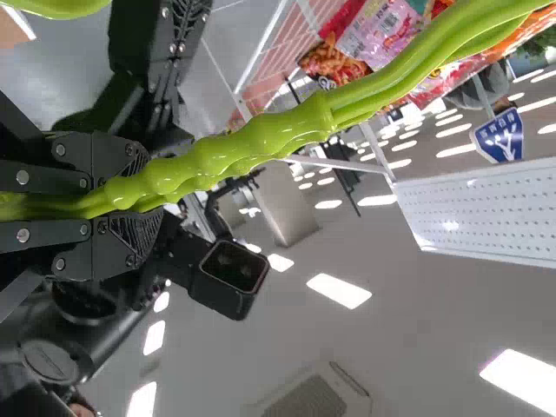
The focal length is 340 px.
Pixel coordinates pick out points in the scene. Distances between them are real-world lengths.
What distance separates point 284,124 from point 55,153? Roughly is fine. Write numbers in words. nine centimetres
In terms of depth, which comes first from the camera: point 21,263 or point 101,141? point 21,263
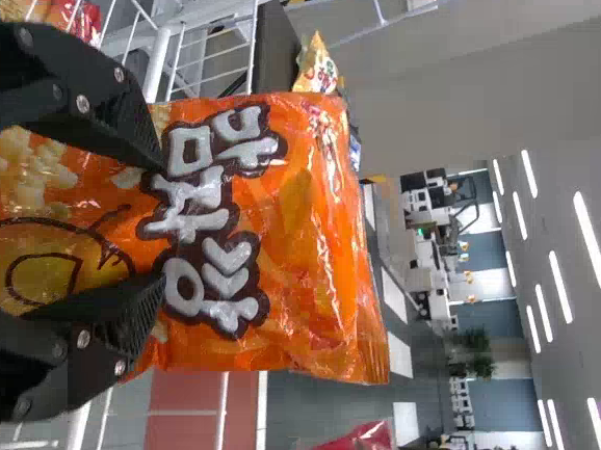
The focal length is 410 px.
What distance separates point 472,151 from point 27,15? Roughly is fine. Write numbers in words. two hundred eight centimetres
In terms of depth, which comes first from the camera: point 410,12 or point 464,138? point 410,12
